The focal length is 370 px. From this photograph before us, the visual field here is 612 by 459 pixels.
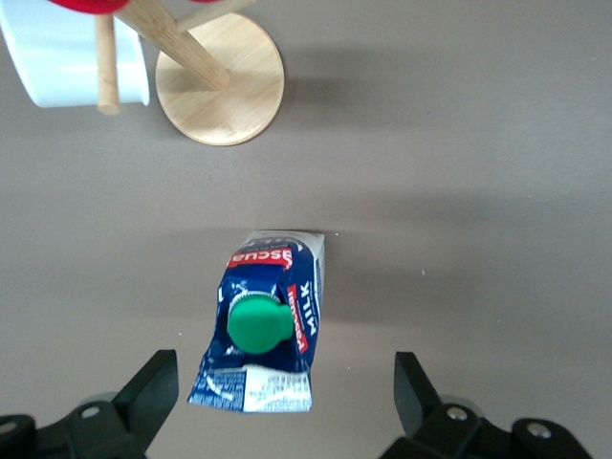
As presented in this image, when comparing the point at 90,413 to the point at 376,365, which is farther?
the point at 376,365

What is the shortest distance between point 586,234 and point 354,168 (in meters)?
0.251

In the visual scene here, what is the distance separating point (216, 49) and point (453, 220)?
290 millimetres

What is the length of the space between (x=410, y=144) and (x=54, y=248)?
1.305 feet

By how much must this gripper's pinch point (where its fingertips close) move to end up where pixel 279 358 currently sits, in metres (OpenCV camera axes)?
(-0.006, 0.007, 0.042)

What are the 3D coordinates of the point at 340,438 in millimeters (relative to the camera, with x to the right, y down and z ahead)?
(37, 240, 431)

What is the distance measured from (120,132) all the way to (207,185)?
0.343 ft

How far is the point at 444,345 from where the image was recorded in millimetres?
406

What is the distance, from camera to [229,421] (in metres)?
0.433

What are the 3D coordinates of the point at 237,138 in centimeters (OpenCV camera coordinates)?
(-7.1, -9.5, 36.7)

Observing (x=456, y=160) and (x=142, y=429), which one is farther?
(x=456, y=160)

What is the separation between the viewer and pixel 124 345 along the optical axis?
0.421 meters

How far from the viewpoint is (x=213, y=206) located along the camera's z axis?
389mm

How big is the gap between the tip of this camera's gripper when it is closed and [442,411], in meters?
0.076

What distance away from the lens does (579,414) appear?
0.414 meters

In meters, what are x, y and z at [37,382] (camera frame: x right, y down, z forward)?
(-0.320, 0.176, 0.433)

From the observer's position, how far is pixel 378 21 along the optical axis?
0.353 m

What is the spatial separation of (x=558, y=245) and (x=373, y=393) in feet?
0.837

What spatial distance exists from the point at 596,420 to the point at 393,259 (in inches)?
11.70

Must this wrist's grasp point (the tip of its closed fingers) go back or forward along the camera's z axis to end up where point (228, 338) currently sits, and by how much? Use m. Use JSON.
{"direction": "forward", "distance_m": 0.040}

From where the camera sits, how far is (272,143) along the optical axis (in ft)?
1.235

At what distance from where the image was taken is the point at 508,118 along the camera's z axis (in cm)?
36.4

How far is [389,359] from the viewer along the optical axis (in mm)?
411

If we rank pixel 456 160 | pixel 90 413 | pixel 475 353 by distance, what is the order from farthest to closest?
pixel 475 353 → pixel 456 160 → pixel 90 413

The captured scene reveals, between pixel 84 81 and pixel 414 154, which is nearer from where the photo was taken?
pixel 84 81

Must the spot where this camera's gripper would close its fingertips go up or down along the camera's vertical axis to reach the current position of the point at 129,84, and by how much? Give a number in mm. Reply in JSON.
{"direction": "up", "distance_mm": 157}

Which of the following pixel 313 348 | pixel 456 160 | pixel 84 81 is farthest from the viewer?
pixel 456 160
